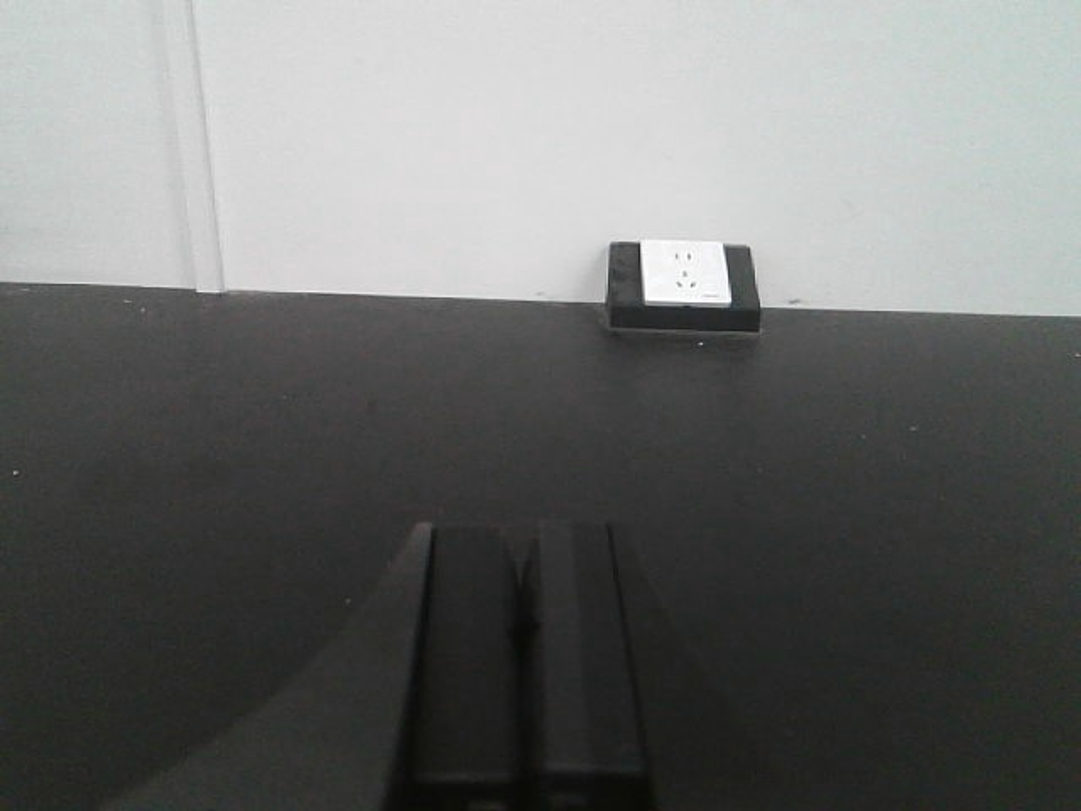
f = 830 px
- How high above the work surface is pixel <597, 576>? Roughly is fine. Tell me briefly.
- Pixel <597, 576> is 19 centimeters above the work surface.
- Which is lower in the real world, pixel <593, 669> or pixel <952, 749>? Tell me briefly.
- Of pixel <593, 669> and pixel <952, 749>, pixel <952, 749> is lower.
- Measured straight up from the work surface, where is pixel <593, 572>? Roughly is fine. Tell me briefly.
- Pixel <593, 572> is 19 centimeters above the work surface.
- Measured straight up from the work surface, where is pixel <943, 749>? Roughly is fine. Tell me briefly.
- Measured up from the work surface, pixel <943, 749> is at 0 centimeters.
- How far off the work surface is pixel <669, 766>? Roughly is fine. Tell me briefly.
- Relative to the work surface, the height of pixel <669, 766> is 19 centimeters.
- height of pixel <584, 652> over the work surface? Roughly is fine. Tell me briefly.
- Pixel <584, 652> is 19 centimeters above the work surface.
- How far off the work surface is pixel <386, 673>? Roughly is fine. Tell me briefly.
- Measured up from the work surface, pixel <386, 673> is at 19 centimeters.
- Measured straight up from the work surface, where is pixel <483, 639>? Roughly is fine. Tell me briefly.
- Pixel <483, 639> is 19 centimeters above the work surface.
